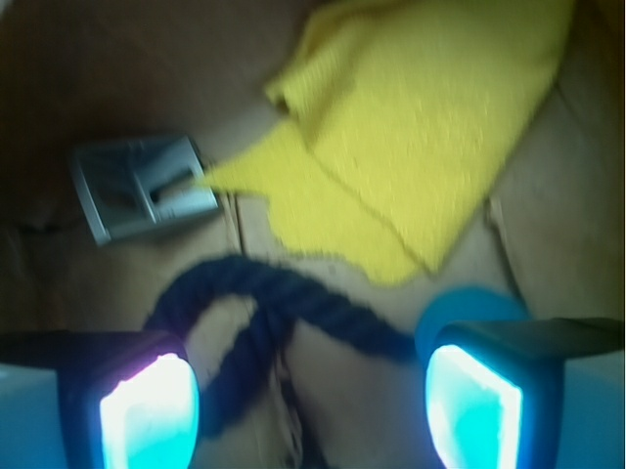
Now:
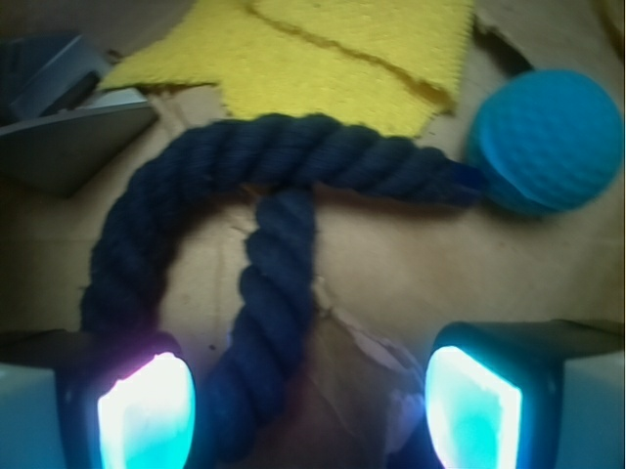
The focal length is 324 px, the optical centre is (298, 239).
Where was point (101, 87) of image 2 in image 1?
[192, 182]
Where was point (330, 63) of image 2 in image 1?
[350, 210]
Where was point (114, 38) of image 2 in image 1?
[210, 144]
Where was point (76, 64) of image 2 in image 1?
[180, 160]
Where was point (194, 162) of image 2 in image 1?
[224, 275]
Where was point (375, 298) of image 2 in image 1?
[318, 387]
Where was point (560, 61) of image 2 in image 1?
[556, 261]
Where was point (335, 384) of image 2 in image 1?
[267, 430]
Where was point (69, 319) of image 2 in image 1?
[136, 319]
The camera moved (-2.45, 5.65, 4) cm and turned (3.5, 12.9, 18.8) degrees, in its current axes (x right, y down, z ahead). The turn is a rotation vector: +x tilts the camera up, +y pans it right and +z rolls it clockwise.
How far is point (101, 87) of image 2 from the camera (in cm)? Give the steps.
Match in image 1: (192, 182)
Lens distortion: too large to triangulate
Estimated depth ≈ 10.2 cm
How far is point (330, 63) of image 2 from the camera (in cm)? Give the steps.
Match in image 1: (350, 210)
Lens distortion: small
Corrected for the turn = (350, 210) rotated by (-3.5, -12.9, -18.8) degrees = (269, 227)
Shift in y = 227 - 63 = 164 px
Pixels from centre = 227 - 239 = -12 px
Depth = (focal length * move down - pixels from centre * move ahead) / shift = (324 * 5.65 - (-12) * 4) / 164 = (1830.6 - (-48)) / 164 = 1878.6 / 164 = 11.5 cm
